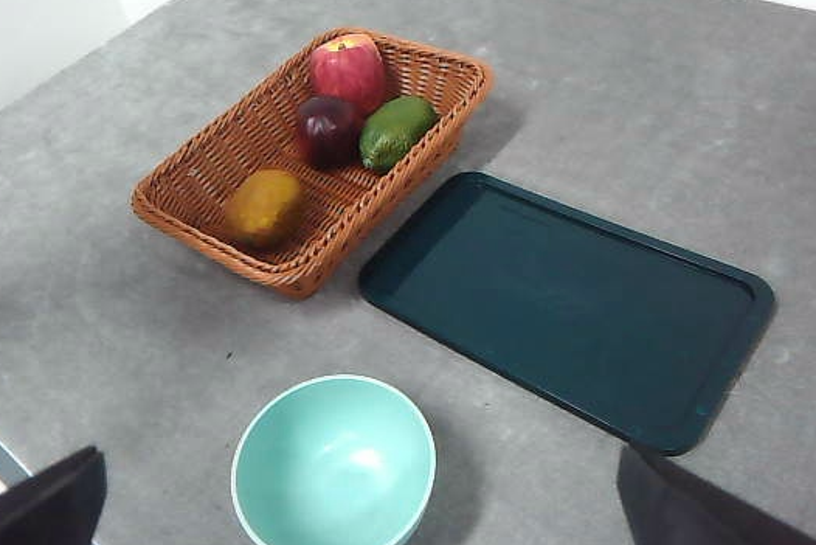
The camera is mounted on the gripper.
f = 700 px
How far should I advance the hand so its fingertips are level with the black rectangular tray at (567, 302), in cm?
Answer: Around 37.0 cm forward.
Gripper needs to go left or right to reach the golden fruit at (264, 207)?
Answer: I'm going with left.
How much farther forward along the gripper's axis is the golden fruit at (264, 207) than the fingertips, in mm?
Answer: 435 mm ahead.
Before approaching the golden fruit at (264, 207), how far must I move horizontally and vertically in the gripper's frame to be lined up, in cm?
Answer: You'd move 7.6 cm left and 6.0 cm down.
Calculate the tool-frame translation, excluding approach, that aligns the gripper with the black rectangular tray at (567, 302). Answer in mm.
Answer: You'd move 150 mm right and 114 mm down.
